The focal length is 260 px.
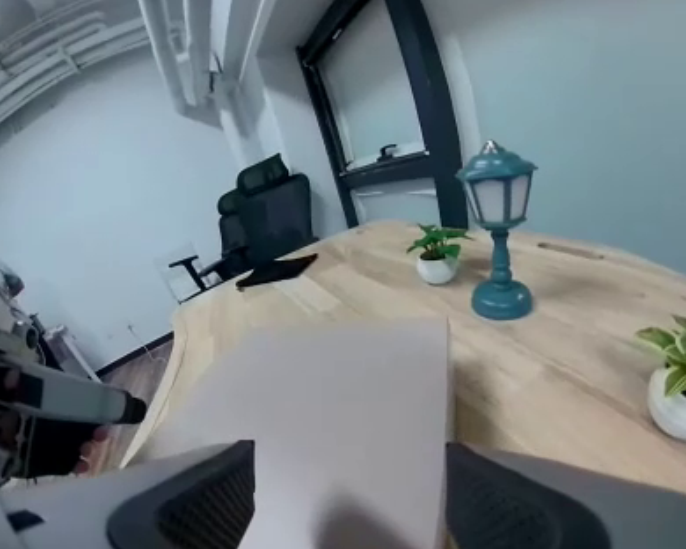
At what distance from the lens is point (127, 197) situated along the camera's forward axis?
197.5 cm

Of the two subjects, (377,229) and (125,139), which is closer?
(377,229)

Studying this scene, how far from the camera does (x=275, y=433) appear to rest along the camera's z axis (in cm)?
15.1

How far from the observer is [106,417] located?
0.370 ft

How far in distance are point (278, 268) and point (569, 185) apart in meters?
0.849

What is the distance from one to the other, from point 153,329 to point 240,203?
1.713m

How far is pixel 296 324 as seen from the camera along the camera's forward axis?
409 mm

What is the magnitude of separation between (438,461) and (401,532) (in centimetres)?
3.9

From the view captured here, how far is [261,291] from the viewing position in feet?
2.004

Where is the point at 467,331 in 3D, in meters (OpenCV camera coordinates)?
(0.140, 0.061, 0.275)

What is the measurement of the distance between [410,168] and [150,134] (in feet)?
7.562

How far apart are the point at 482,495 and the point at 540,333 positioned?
24.6 centimetres

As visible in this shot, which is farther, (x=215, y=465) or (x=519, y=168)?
(x=519, y=168)

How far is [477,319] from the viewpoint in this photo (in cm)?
28.8

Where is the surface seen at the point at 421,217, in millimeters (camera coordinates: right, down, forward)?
(374, -279, 1248)

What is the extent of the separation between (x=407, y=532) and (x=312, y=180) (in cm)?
173.5

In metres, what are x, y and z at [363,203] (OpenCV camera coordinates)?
(0.130, -0.462, 1.703)

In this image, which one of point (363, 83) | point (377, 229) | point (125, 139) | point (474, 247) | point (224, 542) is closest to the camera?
point (224, 542)

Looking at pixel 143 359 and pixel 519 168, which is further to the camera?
pixel 143 359

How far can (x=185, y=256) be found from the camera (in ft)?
7.451

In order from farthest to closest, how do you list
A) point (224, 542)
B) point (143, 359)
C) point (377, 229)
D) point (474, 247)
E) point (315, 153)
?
point (143, 359)
point (315, 153)
point (377, 229)
point (474, 247)
point (224, 542)

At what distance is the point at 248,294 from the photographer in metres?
0.617

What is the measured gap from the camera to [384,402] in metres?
0.154
